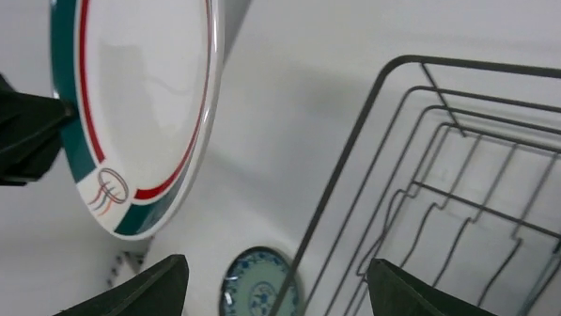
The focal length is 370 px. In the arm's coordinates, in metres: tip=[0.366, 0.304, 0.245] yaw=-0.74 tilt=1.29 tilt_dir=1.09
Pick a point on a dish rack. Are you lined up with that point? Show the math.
Dish rack: pixel (451, 185)
Spot straight below the gripper: (468, 304)
Gap right in the image: about 0.004 m
Gap up in the image: about 0.112 m
Image right, in the arm's axes = (cos(yaw), sin(yaw)) = (cos(-0.74), sin(-0.74)) = (0.738, -0.674)
Image up, in the arm's axes = (-sin(yaw), cos(yaw)) = (0.674, 0.738)
Move = gap right * image right + gap up * image up = 0.004 * (0.738, -0.674) + 0.112 * (0.674, 0.738) = (0.078, 0.080) m
New position = tip + move = (0.366, 0.304) + (0.078, 0.080) = (0.444, 0.384) m
Distance to move = sqrt(0.078^2 + 0.080^2) = 0.112 m
Lined up (within 0.02 m)? 0.112 >= 0.02, so no
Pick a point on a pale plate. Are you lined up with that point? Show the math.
Pale plate: pixel (138, 49)
Spot straight below the gripper: (468, 304)
Gap right in the image: about -0.077 m
Gap up in the image: about 0.136 m
Image right, in the arm's axes = (cos(yaw), sin(yaw)) = (cos(-0.74), sin(-0.74)) = (0.738, -0.674)
Image up, in the arm's axes = (-sin(yaw), cos(yaw)) = (0.674, 0.738)
Move = gap right * image right + gap up * image up = -0.077 * (0.738, -0.674) + 0.136 * (0.674, 0.738) = (0.035, 0.152) m
New position = tip + move = (0.366, 0.304) + (0.035, 0.152) = (0.401, 0.456) m
Distance to move = sqrt(0.035^2 + 0.152^2) = 0.156 m
Lined up (within 0.02 m)? 0.156 >= 0.02, so no
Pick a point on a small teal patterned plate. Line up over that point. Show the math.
Small teal patterned plate: pixel (253, 280)
Spot straight below the gripper: (468, 304)
Gap right in the image: about -0.273 m
Gap up in the image: about 0.053 m
Image right, in the arm's axes = (cos(yaw), sin(yaw)) = (cos(-0.74), sin(-0.74)) = (0.738, -0.674)
Image up, in the arm's axes = (-sin(yaw), cos(yaw)) = (0.674, 0.738)
Move = gap right * image right + gap up * image up = -0.273 * (0.738, -0.674) + 0.053 * (0.674, 0.738) = (-0.166, 0.223) m
New position = tip + move = (0.366, 0.304) + (-0.166, 0.223) = (0.200, 0.527) m
Distance to move = sqrt((-0.166)^2 + 0.223^2) = 0.278 m
Lined up before moving (within 0.02 m)? 0.278 >= 0.02, so no
